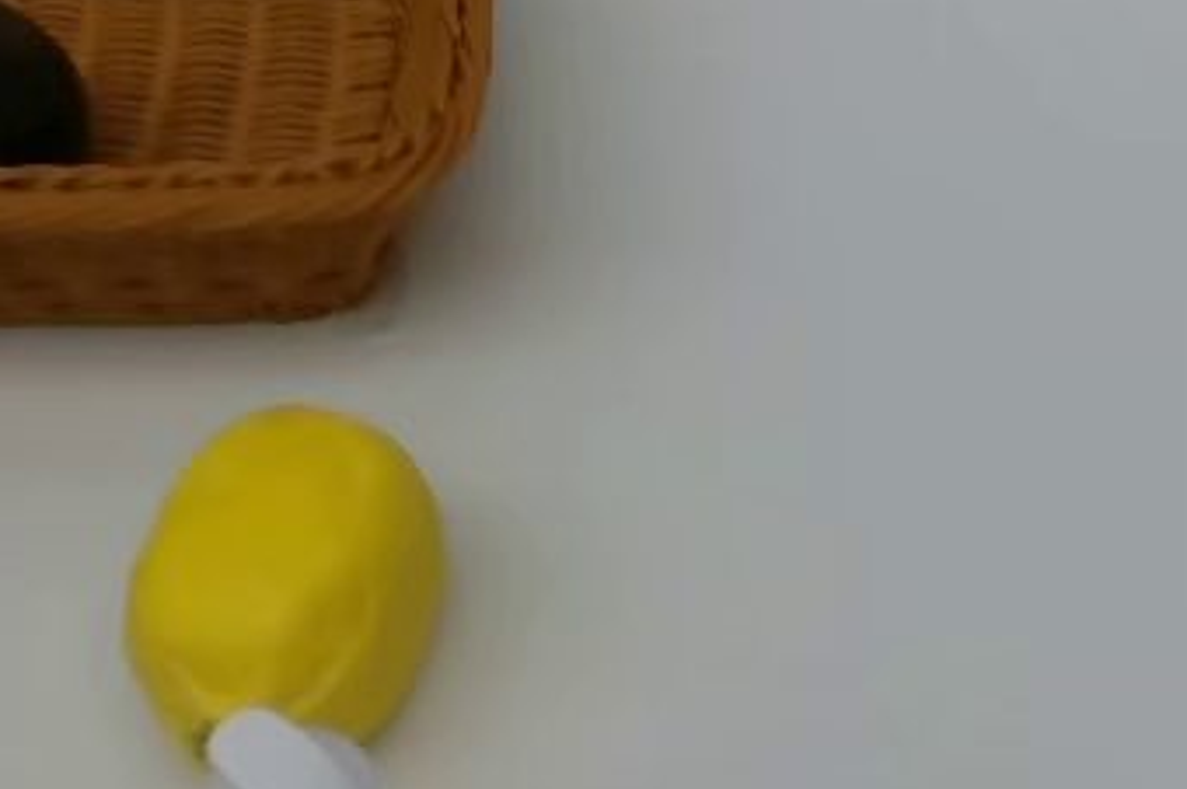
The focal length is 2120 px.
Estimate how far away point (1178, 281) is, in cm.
56.6
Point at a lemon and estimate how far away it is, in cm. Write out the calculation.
Location: (291, 563)
Edges: (132, 597), (444, 558)
Apparent span = sqrt((444 - 132)**2 + (597 - 558)**2) = 314 px
Actual span ~ 6.8 cm
Distance from the camera = focal length * actual span / apparent span = 2120 * 6.8 / 314 = 45.9 cm
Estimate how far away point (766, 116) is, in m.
0.614
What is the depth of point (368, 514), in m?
0.451
